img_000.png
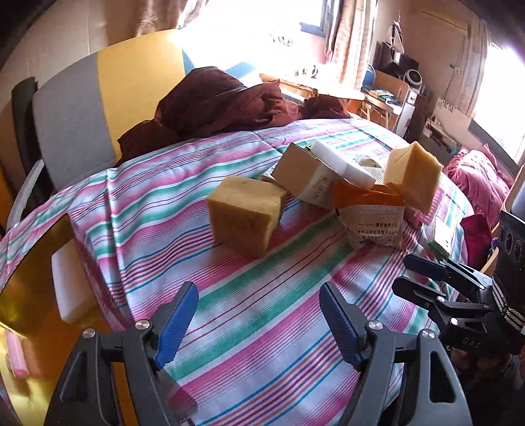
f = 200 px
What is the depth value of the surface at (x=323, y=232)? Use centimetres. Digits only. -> 25.0
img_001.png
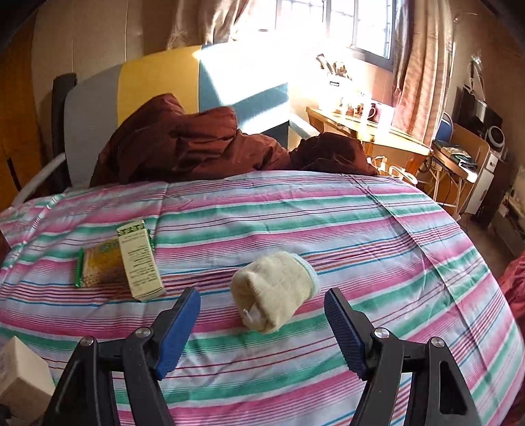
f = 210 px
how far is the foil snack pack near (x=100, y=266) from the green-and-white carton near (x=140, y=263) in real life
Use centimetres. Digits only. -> 7.2
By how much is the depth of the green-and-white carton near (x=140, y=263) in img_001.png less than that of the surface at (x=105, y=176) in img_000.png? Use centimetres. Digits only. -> 13.5
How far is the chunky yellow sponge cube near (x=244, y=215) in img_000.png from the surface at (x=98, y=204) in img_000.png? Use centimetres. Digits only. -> 26.4
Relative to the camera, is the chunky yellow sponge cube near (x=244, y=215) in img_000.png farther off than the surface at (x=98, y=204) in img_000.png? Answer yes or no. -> no
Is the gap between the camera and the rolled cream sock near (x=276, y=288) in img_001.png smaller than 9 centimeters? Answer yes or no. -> no
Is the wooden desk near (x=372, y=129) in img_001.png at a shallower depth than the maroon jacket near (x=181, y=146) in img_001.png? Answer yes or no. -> no
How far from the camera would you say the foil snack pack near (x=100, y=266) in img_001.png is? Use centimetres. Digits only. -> 17.7
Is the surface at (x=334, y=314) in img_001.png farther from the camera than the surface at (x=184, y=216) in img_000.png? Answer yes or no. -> no
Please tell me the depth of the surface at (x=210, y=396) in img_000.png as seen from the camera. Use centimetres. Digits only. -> 12.4
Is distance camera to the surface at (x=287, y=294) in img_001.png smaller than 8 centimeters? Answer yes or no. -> no
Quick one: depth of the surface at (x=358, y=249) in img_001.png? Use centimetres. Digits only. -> 24.4
